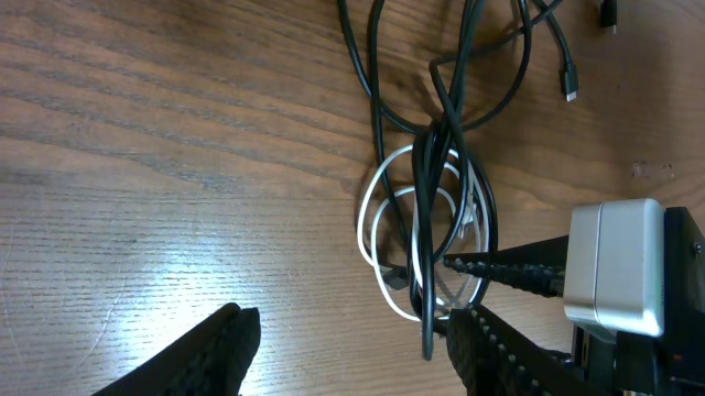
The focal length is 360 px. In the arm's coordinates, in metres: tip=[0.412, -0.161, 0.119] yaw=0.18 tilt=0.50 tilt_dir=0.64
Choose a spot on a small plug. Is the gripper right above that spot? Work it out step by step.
Small plug: pixel (568, 73)
Where the gripper would land: (256, 209)
Offset right in the picture ≈ 0.239 m
Offset up in the picture ≈ 0.087 m
Picture right, in the arm's axes = (cos(yaw), sin(yaw)) = (cos(0.18), sin(0.18)) = (0.984, 0.179)
Picture up, in the arm's axes = (-sin(yaw), cos(yaw)) = (-0.179, 0.984)
Move = offset right × picture right + offset up × picture up = 0.239 × (0.984, 0.179) + 0.087 × (-0.179, 0.984) = (0.220, 0.128) m
Goal = tip + move = (0.412, -0.161) + (0.220, 0.128) = (0.632, -0.033) m
Length of the move = √(0.220² + 0.128²) = 0.255 m
Lined up (within 0.02 m)? 0.255 ≥ 0.02, so no
